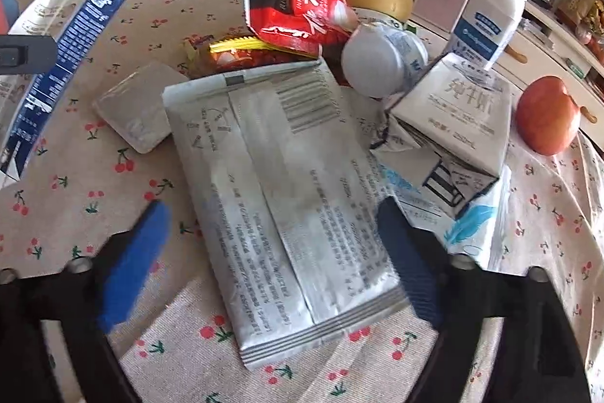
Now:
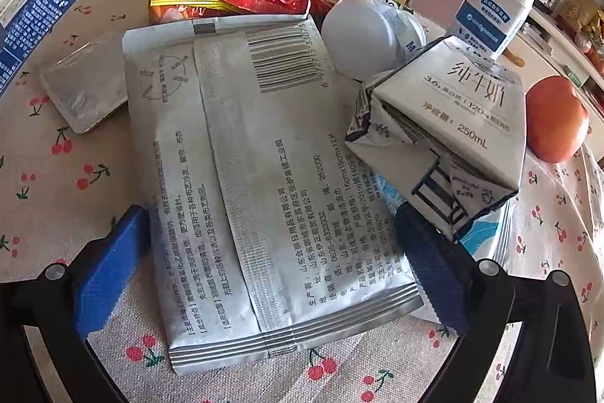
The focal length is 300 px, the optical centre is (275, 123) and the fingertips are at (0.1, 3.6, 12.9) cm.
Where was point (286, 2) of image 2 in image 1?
[314, 37]
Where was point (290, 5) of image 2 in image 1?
[317, 40]
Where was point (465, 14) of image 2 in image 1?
[462, 29]
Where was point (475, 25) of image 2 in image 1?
[470, 39]
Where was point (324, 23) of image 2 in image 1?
[343, 53]
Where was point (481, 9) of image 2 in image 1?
[475, 24]
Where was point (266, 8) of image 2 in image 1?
[299, 45]
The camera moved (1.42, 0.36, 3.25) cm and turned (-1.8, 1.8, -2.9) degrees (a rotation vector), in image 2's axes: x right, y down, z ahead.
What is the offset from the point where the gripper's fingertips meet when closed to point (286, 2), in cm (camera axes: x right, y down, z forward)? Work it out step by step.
In image 1: (314, 37)
Lens distortion: too large to triangulate
Depth by eye ≈ 14.0 cm
Right of the camera ≈ 0.5 cm
Down from the camera ≈ -6.0 cm
Offset = (right, down, depth) - fingertips = (0.5, -6.0, 14.0) - (0.1, 3.6, 12.9) = (0.4, -9.6, 1.1) cm
If I closed now, would that point be between the fingertips? no
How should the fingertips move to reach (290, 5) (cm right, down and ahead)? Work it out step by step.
In image 1: (317, 40)
Lens distortion: too large to triangulate
Depth by eye ≈ 14.1 cm
Right of the camera ≈ 0.8 cm
Down from the camera ≈ -5.9 cm
Offset = (right, down, depth) - fingertips = (0.8, -5.9, 14.1) - (0.1, 3.6, 12.9) = (0.7, -9.5, 1.2) cm
If I closed now, would that point be between the fingertips? no
